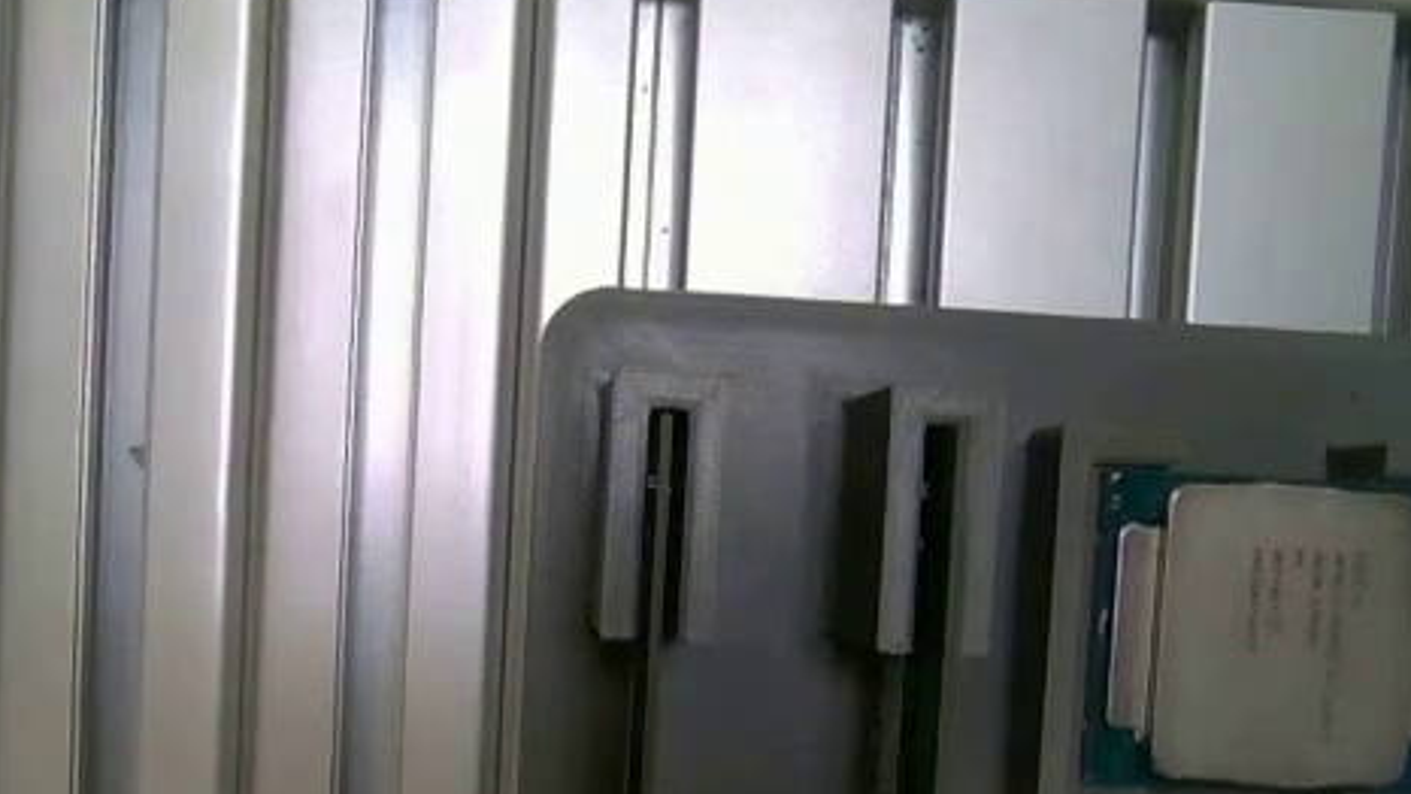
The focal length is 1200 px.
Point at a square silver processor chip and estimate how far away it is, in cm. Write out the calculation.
Position in the image: (1288, 668)
Endpoints: (1281, 787), (1305, 485)
Apparent size = sqrt((1305 - 1281)^2 + (787 - 485)^2) = 303 px
Actual size: about 4.3 cm
Distance = focal length * actual size / apparent size = 1200 * 4.3 / 303 = 17.0 cm
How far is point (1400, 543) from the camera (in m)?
0.17
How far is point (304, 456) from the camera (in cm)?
18.3
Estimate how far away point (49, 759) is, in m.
0.18
